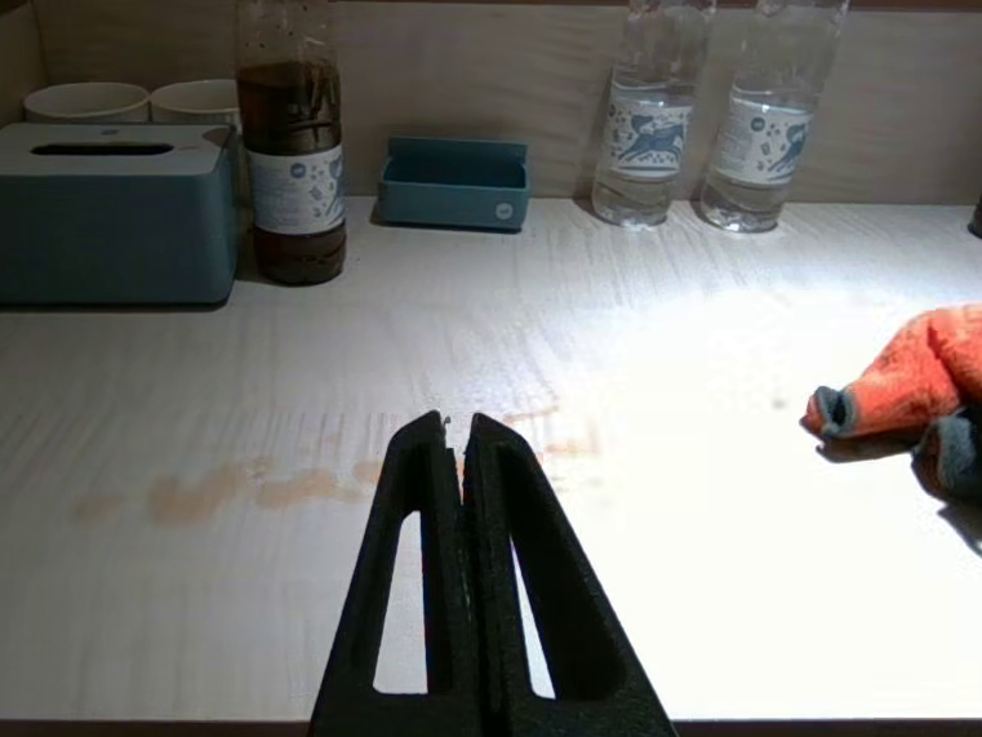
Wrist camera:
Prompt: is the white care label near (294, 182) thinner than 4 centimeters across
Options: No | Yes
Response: No

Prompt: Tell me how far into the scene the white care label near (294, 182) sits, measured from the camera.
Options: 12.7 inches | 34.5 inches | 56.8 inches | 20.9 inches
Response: 20.9 inches

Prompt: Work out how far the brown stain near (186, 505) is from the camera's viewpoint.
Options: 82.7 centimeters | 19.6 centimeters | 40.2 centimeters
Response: 40.2 centimeters

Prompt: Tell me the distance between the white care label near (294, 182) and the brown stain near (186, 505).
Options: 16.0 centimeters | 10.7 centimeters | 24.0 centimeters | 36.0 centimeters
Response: 24.0 centimeters

